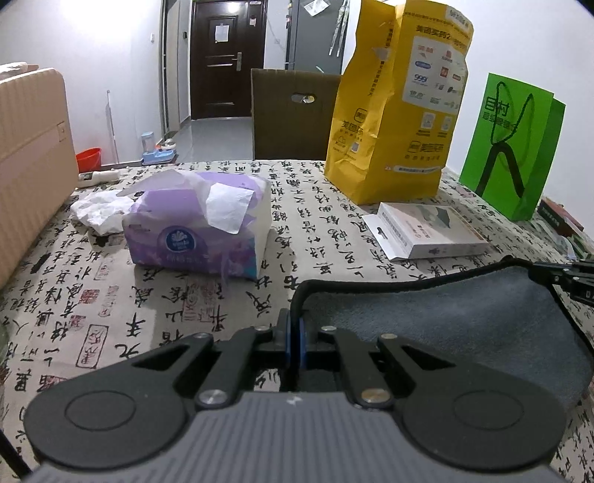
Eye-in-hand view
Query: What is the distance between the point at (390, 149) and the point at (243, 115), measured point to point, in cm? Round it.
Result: 438 cm
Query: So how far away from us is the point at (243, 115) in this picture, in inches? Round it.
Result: 161 in
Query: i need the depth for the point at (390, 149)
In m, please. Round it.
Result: 0.34 m
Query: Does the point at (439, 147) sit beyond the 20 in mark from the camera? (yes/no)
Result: no
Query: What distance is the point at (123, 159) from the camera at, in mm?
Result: 2218 mm
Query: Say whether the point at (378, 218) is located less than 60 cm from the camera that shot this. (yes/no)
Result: yes
